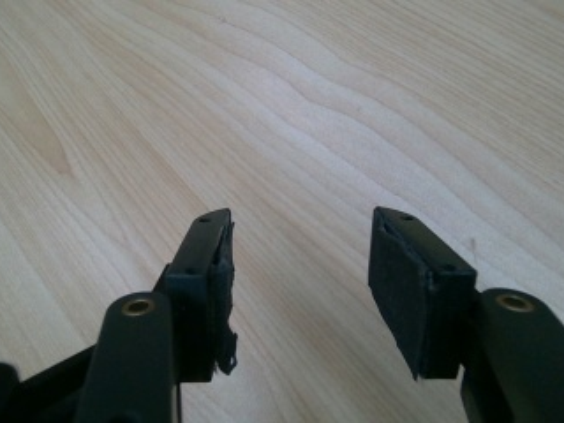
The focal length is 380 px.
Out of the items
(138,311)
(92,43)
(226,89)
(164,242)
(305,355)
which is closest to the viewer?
(138,311)

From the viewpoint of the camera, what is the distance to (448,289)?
0.231 ft

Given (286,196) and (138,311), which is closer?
(138,311)

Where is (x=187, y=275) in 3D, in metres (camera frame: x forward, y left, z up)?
(0.070, 0.017, -0.012)

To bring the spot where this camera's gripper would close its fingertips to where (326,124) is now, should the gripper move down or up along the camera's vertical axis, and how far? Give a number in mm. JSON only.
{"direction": "up", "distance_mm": 46}

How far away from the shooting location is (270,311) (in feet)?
0.498

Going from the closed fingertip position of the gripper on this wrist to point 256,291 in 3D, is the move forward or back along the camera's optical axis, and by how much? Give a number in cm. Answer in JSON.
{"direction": "forward", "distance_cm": 4.2}

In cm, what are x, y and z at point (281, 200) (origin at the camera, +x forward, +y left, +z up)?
(16.7, 0.0, 0.5)

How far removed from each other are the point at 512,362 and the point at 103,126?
0.194 meters

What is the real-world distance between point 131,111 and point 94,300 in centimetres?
9.4

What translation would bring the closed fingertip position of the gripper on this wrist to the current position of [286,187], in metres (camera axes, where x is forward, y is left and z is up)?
(0.056, 0.003, 0.017)

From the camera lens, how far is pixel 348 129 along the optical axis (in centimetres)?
17.5

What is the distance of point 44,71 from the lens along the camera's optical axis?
20.7 centimetres

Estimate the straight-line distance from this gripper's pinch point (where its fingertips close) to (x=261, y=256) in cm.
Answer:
5.0

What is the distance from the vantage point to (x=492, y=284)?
147 mm

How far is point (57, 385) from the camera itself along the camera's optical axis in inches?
2.37

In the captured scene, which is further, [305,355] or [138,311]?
[305,355]

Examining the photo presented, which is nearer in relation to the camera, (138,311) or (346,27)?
(138,311)

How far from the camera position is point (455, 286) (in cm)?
7.0

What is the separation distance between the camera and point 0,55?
0.705 feet

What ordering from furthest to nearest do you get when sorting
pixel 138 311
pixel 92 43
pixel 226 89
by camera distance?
pixel 92 43 → pixel 226 89 → pixel 138 311

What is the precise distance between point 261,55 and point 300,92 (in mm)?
31

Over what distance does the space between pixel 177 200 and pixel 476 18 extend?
168 mm

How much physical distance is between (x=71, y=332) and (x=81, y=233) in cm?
4.3

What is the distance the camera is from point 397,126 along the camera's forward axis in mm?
173

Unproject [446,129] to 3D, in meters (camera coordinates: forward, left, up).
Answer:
(0.170, -0.072, 0.036)
